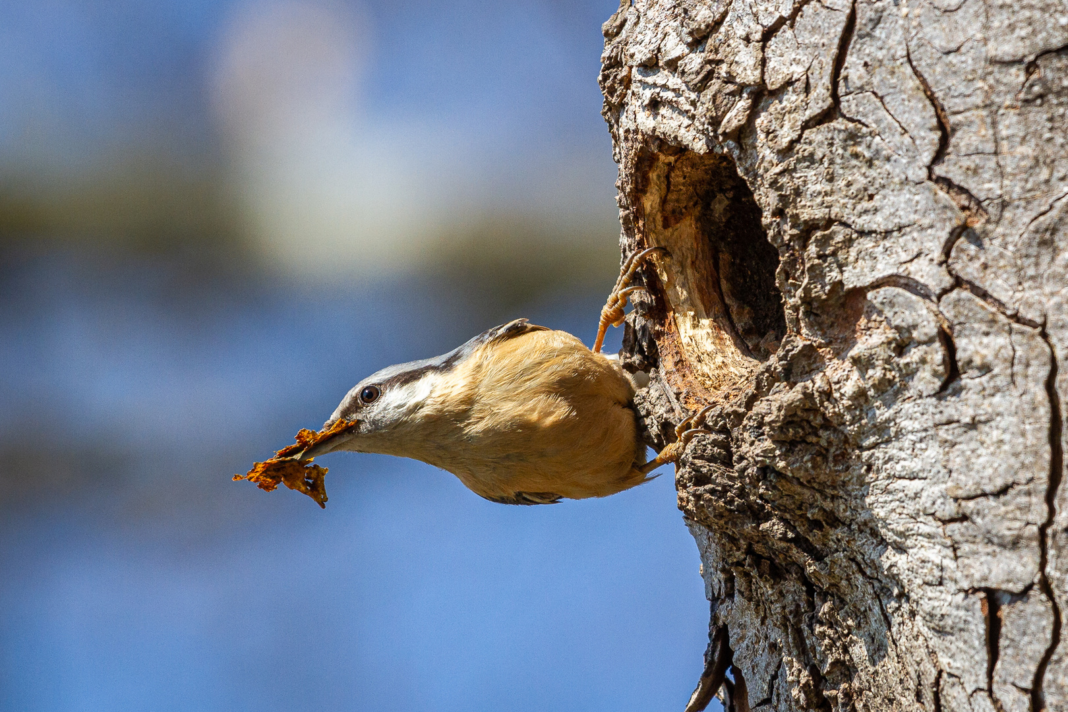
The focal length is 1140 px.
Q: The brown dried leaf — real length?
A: 0.037 metres
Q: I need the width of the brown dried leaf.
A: 0.020 metres
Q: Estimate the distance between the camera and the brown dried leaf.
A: 0.319 metres
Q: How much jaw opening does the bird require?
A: 0.050 metres
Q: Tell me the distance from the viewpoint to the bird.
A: 0.309 metres
